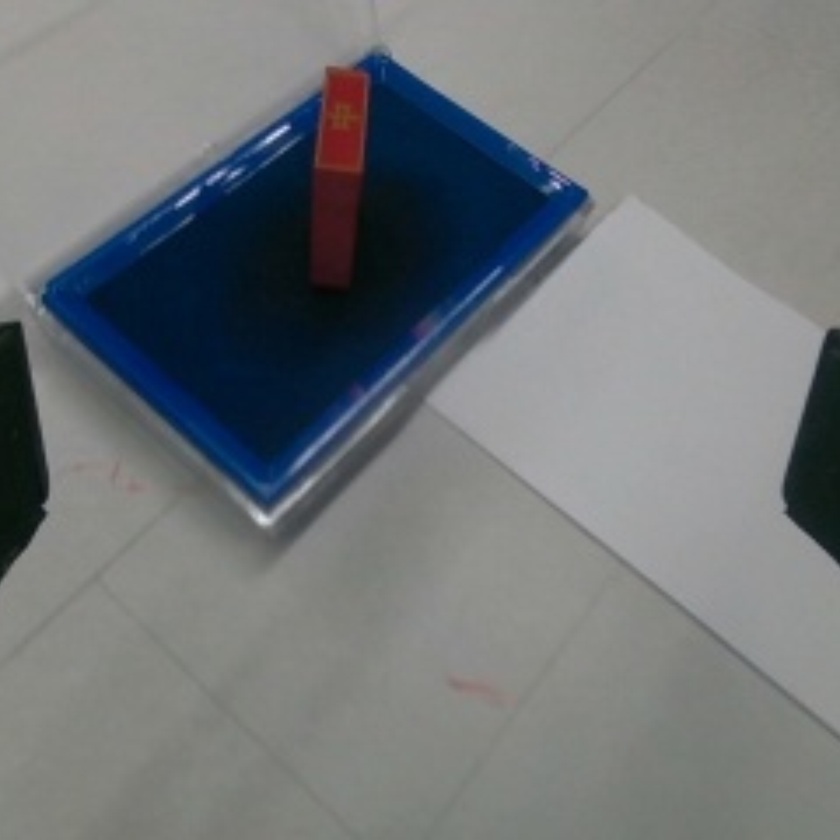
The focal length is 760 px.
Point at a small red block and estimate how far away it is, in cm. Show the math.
Location: (341, 173)
Opposite edges: (332, 289), (345, 68)
Apparent size = sqrt((345 - 332)^2 + (289 - 68)^2) = 221 px
True size ≈ 5.2 cm
Depth = focal length * true size / apparent size = 760 * 5.2 / 221 = 17.9 cm
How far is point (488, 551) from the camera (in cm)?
18.6
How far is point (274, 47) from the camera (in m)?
0.261
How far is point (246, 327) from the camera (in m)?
0.194
